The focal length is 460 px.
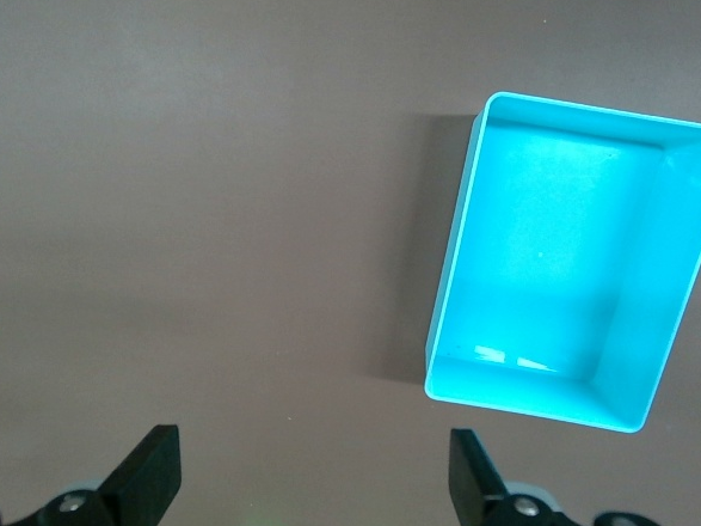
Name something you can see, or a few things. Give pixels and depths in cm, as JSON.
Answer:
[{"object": "bin", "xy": [633, 401], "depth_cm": 50.7}]

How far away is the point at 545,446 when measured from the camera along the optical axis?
0.62 metres

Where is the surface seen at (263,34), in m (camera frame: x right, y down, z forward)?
(-0.100, -0.262, 0.530)

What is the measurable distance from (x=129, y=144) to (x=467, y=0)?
1.405 feet

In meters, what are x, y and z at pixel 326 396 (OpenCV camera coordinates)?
(-0.032, 0.180, 0.621)

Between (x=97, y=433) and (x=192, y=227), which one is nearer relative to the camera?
(x=192, y=227)

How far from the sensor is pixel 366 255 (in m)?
0.58

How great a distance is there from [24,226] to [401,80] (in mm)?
514

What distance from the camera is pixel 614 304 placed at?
570 millimetres

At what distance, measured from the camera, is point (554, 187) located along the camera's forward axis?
1.789 feet

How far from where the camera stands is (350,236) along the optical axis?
0.57 m

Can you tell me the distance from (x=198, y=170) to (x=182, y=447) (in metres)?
0.39

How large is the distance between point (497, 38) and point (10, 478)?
0.90 meters

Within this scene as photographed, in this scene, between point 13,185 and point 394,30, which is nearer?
point 394,30

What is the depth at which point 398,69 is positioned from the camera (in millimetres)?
529

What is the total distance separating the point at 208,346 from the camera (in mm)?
616

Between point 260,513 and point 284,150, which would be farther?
point 260,513

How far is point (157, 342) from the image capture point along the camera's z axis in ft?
2.03
